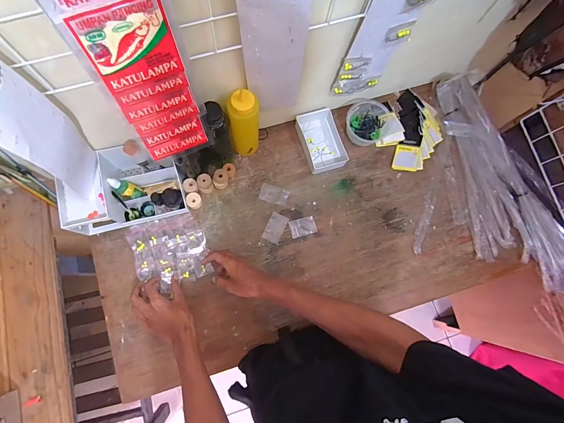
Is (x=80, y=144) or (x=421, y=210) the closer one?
(x=80, y=144)

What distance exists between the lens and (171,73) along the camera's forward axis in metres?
0.40

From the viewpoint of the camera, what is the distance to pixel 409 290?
0.68 metres

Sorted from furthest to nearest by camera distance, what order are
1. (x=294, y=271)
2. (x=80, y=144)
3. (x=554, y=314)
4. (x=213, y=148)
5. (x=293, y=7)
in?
(x=554, y=314), (x=294, y=271), (x=213, y=148), (x=80, y=144), (x=293, y=7)

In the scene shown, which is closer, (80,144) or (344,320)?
(344,320)

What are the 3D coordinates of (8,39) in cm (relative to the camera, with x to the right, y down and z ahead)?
(-31.1, -19.5, 33.1)

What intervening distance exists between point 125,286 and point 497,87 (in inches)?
39.17

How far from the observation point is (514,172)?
713 millimetres

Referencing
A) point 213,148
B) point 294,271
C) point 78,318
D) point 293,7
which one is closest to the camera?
point 293,7

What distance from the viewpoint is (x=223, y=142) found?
1.986 feet

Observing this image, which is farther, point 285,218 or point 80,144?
point 285,218

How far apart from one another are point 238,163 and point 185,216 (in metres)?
0.17

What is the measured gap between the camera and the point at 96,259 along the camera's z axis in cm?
63.1

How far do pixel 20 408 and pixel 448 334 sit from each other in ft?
4.80

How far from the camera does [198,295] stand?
2.106 ft

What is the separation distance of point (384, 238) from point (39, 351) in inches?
28.33

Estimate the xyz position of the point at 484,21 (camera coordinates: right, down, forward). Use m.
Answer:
(0.385, -0.363, 0.624)

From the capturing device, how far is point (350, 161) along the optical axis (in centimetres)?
73.4

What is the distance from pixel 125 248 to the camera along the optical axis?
25.32 inches

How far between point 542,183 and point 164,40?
2.960ft

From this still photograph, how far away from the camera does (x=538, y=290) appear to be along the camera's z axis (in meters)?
0.84

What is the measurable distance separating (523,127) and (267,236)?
677 mm

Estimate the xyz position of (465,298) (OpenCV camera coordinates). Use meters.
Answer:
(0.630, 0.305, 1.094)
